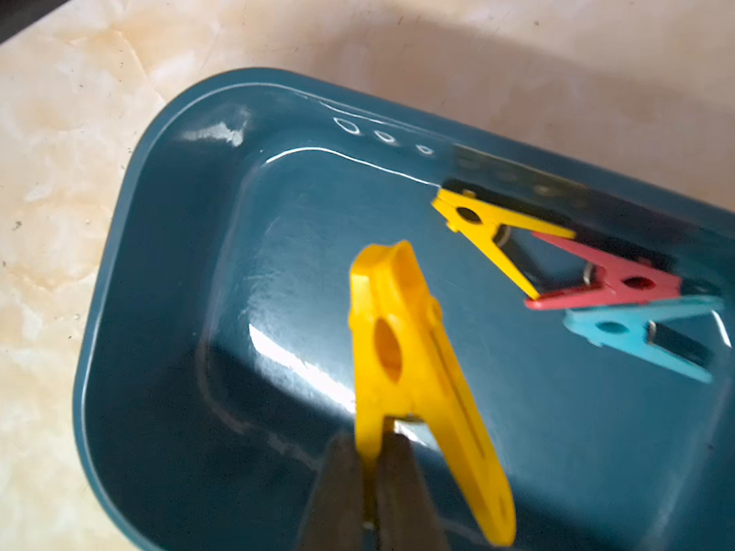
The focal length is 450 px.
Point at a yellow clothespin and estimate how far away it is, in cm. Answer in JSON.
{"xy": [406, 370], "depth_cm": 7.9}
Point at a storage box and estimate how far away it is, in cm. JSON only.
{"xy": [147, 376], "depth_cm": 19.6}
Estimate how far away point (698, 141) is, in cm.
18.3
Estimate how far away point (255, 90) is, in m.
0.150
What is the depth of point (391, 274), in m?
0.076
